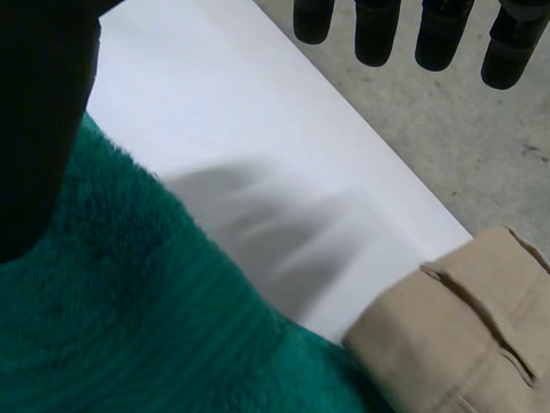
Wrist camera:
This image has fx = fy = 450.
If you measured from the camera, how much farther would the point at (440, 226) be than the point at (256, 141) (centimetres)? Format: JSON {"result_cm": 13.4}
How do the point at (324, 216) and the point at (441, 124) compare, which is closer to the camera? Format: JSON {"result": "point at (324, 216)"}
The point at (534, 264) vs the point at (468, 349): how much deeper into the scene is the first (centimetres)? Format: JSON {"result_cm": 8.4}
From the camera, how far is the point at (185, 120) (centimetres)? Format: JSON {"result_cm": 25.3}
